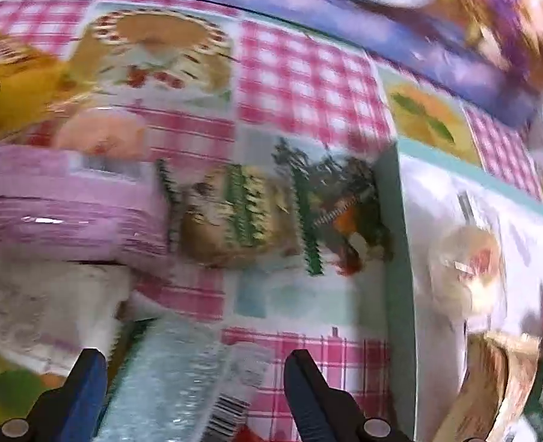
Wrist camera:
Seen from the camera, the green-trimmed cake at <243, 215> lies at a depth of eighteen centimetres.
Ranking the pink packet at <55, 204> and the checked tablecloth at <303, 59> by depth, the farther comes out as the checked tablecloth.
Relative to the camera, the pale teal packet at <176, 390> sits at a depth of thirteen centimetres.
The photo places the white packet at <31, 305> at a depth of thirteen centimetres.
The camera sees the tray at <399, 222> at a depth of twenty-one centimetres.
